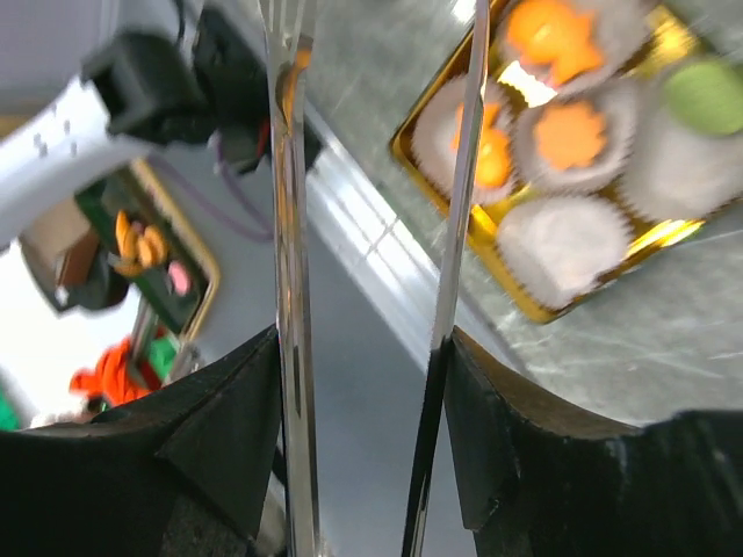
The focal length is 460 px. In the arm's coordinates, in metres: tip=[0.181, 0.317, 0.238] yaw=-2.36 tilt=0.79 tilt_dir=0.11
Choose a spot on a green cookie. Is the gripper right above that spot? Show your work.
Green cookie: at (702, 93)
Spot straight below the gripper: (571, 205)
Error right in the picture ≈ 0.058 m
Error up in the picture ≈ 0.070 m
Picture right, in the arm's axes = (cos(yaw), sin(yaw)) = (cos(-2.36), sin(-2.36)) = (-0.710, -0.704)
Picture up, in the arm's axes = (-sin(yaw), cos(yaw)) = (0.704, -0.710)
Move = error right × picture right + error up × picture up = 0.058 × (-0.710, -0.704) + 0.070 × (0.704, -0.710) = (0.008, -0.091) m
Target = tip + move = (0.181, 0.317) + (0.008, -0.091) = (0.189, 0.226) m
Length of the move = √(0.008² + (-0.091)²) = 0.091 m
Lined up (within 0.02 m)? 0.091 ≥ 0.02, so no
